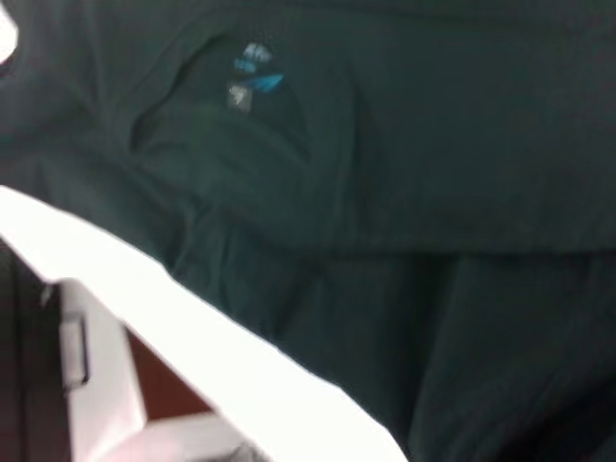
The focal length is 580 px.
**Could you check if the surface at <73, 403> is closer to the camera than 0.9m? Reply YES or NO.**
YES

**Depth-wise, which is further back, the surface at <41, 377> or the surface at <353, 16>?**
the surface at <41, 377>

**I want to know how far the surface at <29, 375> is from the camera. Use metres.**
about 0.588m

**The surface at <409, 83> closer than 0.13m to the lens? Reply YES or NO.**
NO

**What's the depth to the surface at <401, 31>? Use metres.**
about 0.271m

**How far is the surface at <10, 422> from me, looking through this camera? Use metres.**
about 0.558m

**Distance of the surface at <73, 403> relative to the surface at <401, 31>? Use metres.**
about 0.519m

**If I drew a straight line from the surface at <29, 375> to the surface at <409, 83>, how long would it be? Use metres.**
about 0.505m

